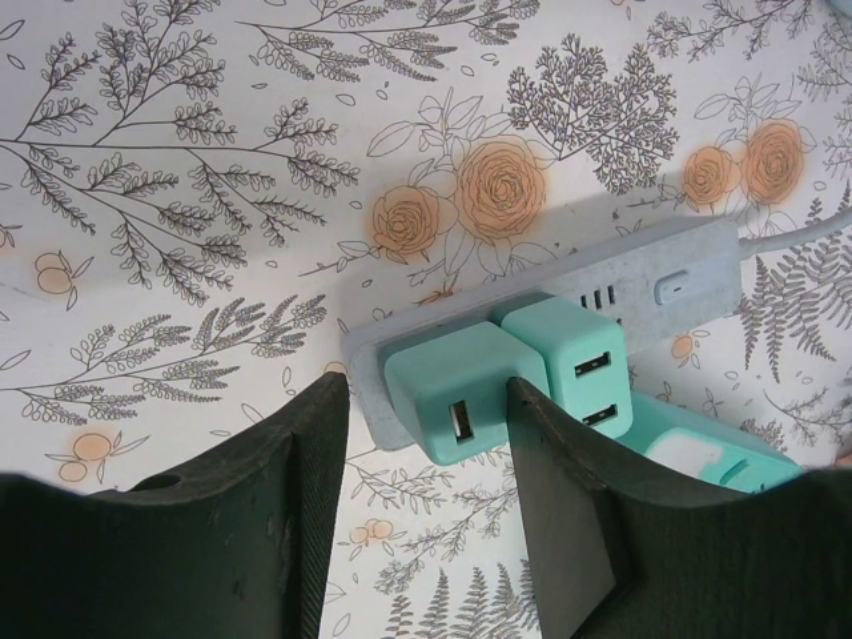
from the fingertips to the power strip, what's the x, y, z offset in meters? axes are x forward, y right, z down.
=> (0.064, 0.100, -0.036)
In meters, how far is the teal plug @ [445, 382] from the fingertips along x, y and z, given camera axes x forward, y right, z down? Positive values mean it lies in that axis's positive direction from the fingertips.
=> (-0.006, 0.005, -0.002)
